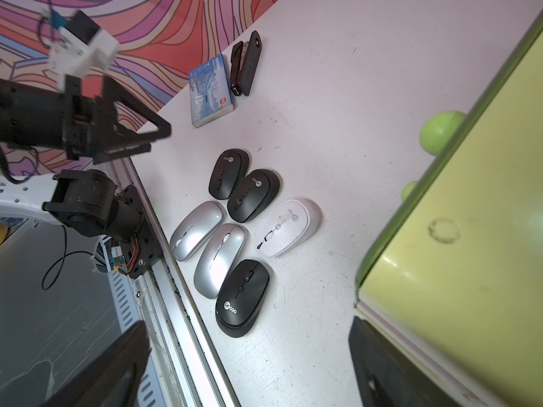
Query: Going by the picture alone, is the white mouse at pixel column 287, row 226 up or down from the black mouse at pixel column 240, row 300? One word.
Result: up
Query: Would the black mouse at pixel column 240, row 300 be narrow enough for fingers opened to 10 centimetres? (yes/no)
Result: yes
